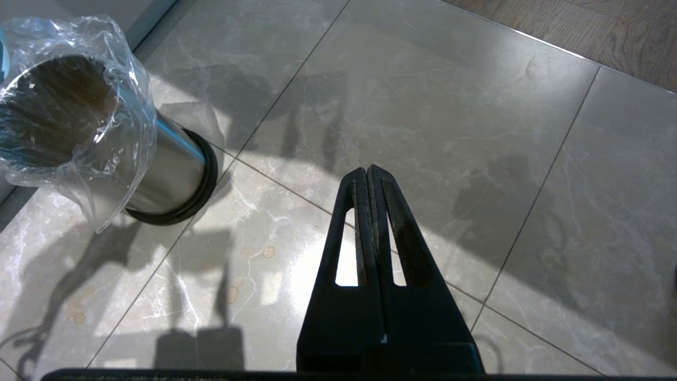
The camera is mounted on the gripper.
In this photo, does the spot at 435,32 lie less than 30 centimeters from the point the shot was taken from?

No

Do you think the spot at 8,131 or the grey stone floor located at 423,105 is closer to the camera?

The spot at 8,131

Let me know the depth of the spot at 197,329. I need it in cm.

66.3 centimeters

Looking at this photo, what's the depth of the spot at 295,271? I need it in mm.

677 millimeters

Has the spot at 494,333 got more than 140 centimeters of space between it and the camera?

No

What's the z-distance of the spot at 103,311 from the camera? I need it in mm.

689 millimeters

